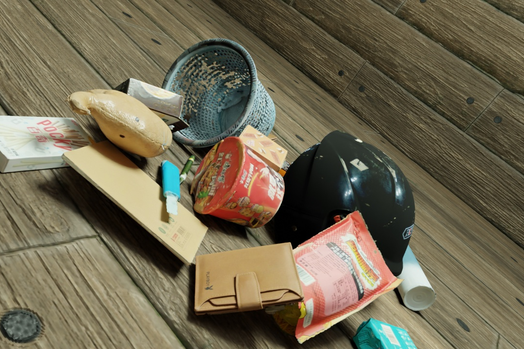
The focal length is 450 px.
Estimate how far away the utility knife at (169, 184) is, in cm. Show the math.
Opposite edges: (169, 161), (172, 214)
Actual size across the view ≈ 8.2 cm
Apparent size = √((172 − 169)² + (214 − 161)²) = 53 px
Depth = focal length × actual size ÷ apparent size = 450 × 8.2 ÷ 53 = 69.6 cm
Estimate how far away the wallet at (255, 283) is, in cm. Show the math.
Opposite edges: (194, 287), (297, 272)
Actual size across the view ≈ 13.1 cm
Apparent size = √((297 − 194)² + (287 − 272)²) = 104 px
Depth = focal length × actual size ÷ apparent size = 450 × 13.1 ÷ 104 = 56.7 cm
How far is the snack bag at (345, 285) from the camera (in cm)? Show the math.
Opposite edges: (273, 314), (378, 248)
Actual size across the view ≈ 17.8 cm
Apparent size = √((378 − 273)² + (314 − 248)²) = 124 px
Depth = focal length × actual size ÷ apparent size = 450 × 17.8 ÷ 124 = 64.6 cm
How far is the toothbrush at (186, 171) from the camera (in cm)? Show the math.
Opposite edges: (193, 155), (179, 185)
Actual size across the view ≈ 5.8 cm
Apparent size = √((193 − 179)² + (185 − 155)²) = 33 px
Depth = focal length × actual size ÷ apparent size = 450 × 5.8 ÷ 33 = 79.1 cm
